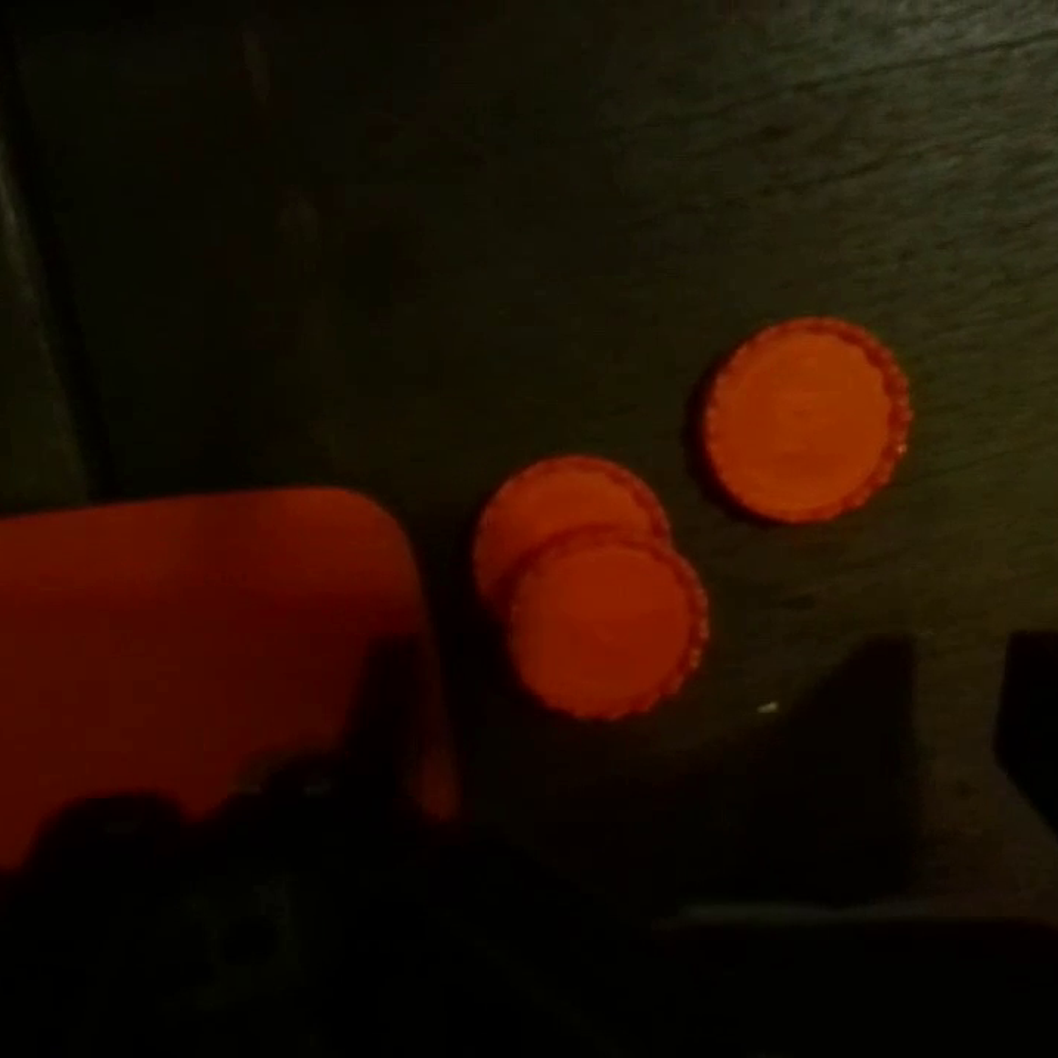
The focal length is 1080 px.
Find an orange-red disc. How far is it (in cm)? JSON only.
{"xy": [809, 396], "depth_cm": 16.4}
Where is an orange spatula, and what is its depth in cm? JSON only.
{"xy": [120, 647], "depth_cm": 16.3}
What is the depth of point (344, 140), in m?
0.156
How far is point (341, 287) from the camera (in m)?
0.161
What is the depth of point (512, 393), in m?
0.166
